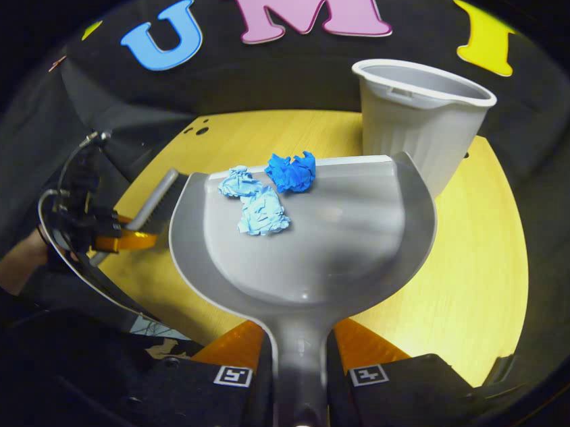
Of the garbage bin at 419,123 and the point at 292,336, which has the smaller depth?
the point at 292,336

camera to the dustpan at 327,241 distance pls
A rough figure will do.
approx. 168 mm

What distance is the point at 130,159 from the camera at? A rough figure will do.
approx. 707 mm

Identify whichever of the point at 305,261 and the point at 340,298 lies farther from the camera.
the point at 305,261

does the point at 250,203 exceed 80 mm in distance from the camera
yes

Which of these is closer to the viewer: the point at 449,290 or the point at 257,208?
the point at 257,208

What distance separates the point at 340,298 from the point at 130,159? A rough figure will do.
approx. 953 mm

